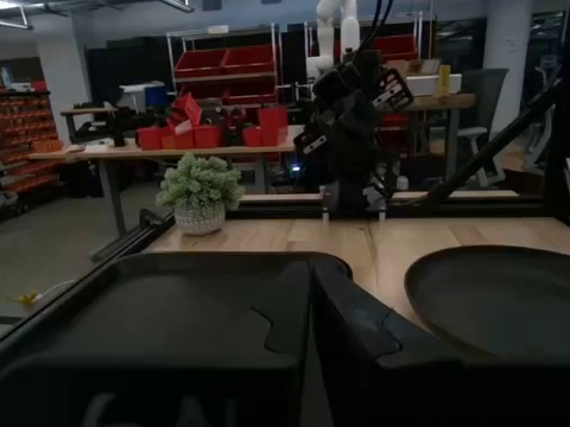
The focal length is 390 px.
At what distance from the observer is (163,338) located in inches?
16.58

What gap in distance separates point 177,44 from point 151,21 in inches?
17.55

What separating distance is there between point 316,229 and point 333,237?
0.054 meters

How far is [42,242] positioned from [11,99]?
2.071 metres

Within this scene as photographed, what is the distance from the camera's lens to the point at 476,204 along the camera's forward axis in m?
0.769

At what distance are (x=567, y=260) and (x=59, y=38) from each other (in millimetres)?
6172

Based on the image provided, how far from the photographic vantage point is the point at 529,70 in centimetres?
461.9

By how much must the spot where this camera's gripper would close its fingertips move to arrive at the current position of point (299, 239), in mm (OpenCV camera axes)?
(18, 26, 585)

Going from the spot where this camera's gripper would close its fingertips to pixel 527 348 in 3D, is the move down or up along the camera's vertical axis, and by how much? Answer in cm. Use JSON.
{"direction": "down", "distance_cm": 11.2}

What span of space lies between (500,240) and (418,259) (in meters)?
0.198

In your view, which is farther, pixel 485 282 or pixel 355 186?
pixel 355 186

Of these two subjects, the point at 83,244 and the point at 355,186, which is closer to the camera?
the point at 355,186

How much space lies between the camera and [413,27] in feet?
16.083

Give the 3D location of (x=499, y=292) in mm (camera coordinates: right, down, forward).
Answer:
(266, 98, 476)

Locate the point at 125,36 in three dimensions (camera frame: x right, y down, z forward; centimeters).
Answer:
(-212.4, -235.9, 506.6)

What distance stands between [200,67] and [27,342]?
5.097 metres

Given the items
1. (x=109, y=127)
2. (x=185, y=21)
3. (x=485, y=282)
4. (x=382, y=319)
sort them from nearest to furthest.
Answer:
(x=382, y=319), (x=485, y=282), (x=109, y=127), (x=185, y=21)

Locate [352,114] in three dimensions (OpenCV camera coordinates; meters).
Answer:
(0.094, -0.140, 0.544)

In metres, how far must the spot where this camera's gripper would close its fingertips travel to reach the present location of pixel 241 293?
0.411

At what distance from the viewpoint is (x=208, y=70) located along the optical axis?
16.381 ft

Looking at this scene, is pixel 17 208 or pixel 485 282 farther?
pixel 17 208

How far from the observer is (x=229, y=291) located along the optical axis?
51.5 centimetres

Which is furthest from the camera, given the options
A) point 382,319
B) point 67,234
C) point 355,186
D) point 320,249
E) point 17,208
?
point 17,208

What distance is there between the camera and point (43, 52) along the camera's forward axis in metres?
5.143

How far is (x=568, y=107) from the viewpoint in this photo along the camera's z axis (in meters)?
0.671

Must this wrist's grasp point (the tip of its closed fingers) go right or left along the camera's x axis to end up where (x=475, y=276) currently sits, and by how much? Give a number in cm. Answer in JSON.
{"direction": "right", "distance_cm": 24.7}

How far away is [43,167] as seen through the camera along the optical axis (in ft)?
15.434
